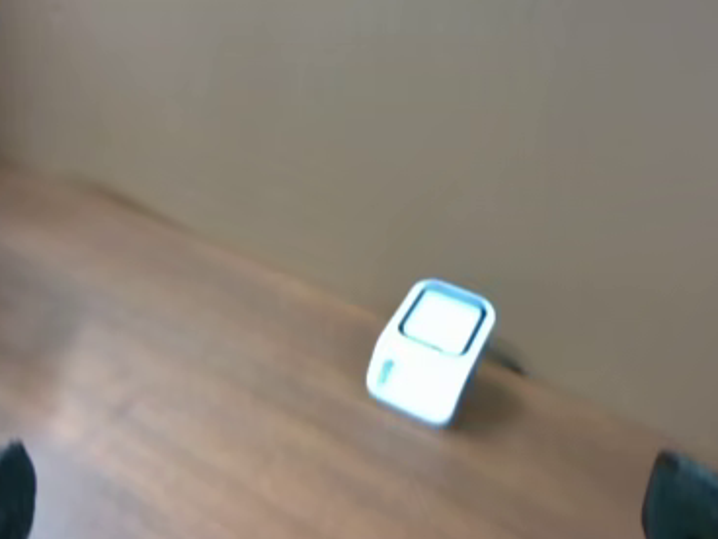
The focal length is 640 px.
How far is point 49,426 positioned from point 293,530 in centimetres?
21.2

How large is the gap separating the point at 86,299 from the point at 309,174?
0.952 ft

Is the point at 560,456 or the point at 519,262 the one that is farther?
the point at 519,262

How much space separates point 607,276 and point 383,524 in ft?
1.106

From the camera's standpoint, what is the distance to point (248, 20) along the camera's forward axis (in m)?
0.732

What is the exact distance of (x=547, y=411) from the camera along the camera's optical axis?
0.661m

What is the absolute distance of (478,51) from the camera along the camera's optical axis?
626 mm

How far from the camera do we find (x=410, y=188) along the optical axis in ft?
2.324

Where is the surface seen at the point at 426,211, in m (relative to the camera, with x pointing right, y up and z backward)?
(0.075, 0.065, -0.709)

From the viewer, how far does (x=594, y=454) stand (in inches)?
24.03

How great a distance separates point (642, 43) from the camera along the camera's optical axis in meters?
0.559

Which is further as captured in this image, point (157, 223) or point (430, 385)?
point (157, 223)

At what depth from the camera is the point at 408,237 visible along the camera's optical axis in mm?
730

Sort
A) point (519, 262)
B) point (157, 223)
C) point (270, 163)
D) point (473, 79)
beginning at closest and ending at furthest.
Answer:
point (473, 79) < point (519, 262) < point (270, 163) < point (157, 223)

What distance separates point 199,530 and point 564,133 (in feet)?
1.554

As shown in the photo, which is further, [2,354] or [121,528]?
[2,354]

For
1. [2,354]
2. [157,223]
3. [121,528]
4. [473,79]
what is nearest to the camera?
[121,528]

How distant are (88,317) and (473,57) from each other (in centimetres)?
47.2

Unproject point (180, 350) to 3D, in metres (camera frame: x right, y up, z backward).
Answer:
(-0.177, -0.080, -0.624)

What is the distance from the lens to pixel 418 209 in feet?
2.342

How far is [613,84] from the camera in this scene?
0.581 metres

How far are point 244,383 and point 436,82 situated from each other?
1.181ft

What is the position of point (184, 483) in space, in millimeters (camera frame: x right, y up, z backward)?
(-132, -161, -477)
